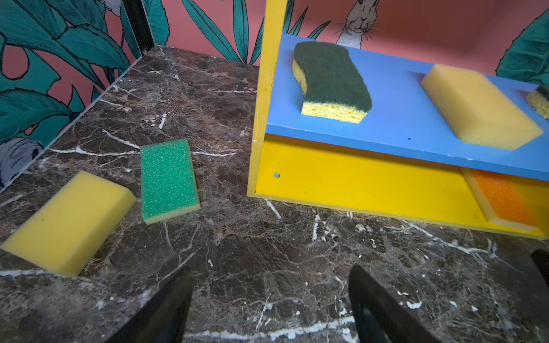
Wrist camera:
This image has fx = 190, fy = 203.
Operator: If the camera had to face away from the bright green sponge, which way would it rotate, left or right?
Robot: right
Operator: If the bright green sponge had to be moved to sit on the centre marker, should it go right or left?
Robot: right
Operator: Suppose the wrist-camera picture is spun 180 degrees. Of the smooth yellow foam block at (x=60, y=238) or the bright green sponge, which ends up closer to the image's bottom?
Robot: the bright green sponge
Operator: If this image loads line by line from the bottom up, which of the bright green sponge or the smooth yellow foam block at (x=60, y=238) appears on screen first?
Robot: the smooth yellow foam block
